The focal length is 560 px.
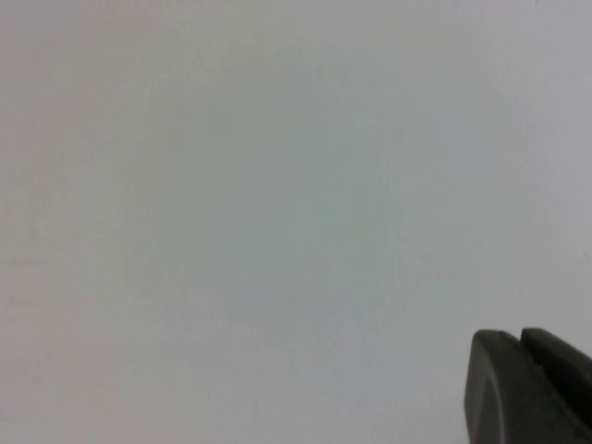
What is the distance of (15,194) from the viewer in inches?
15.44

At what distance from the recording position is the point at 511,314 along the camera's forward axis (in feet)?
1.324

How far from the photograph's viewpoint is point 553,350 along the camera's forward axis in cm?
10.3

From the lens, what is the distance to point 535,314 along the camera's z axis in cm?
40.5

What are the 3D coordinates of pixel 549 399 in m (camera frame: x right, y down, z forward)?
(0.038, 0.026, 0.086)

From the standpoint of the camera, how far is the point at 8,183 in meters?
0.392

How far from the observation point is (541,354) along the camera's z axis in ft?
0.332

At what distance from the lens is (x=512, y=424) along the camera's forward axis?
8.0 centimetres

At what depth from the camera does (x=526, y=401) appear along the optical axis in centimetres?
8.5

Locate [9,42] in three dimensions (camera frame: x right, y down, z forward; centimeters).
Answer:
(-19.8, -12.8, 39.0)

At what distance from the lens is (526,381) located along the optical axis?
0.090m

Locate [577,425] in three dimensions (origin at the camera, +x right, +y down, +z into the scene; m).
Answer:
(0.039, 0.028, 0.080)
